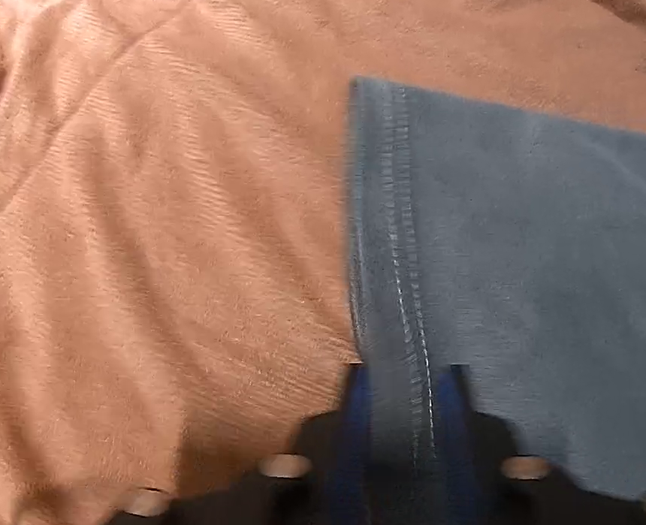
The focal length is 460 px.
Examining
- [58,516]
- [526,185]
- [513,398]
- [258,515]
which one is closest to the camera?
[258,515]

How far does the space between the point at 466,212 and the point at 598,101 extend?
9.0cm

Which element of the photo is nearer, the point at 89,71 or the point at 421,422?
the point at 421,422

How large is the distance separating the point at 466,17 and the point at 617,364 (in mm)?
148

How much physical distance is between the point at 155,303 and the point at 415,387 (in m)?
0.073

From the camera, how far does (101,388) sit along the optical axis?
0.108 m

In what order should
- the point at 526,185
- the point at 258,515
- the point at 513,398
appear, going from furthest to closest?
the point at 526,185 → the point at 513,398 → the point at 258,515

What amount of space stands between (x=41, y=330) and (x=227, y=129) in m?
0.083

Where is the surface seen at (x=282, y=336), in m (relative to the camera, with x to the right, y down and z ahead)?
(-0.011, 0.019, 0.118)

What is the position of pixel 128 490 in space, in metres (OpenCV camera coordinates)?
(-0.051, 0.056, 0.098)

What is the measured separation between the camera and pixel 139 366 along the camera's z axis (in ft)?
0.365

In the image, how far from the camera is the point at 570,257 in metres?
0.134

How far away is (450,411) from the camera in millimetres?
97

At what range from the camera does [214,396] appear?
0.111 metres

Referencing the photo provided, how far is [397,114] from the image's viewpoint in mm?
148

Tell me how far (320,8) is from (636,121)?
0.143 m

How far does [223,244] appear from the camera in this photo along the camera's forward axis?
12.7 centimetres

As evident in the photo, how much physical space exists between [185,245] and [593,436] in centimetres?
13.2

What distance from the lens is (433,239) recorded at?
0.134 meters

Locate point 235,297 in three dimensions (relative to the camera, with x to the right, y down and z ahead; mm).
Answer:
(-23, 9, 121)

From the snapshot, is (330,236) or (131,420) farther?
(330,236)

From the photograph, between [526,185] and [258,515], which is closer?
[258,515]

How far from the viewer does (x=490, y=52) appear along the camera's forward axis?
16.2 centimetres
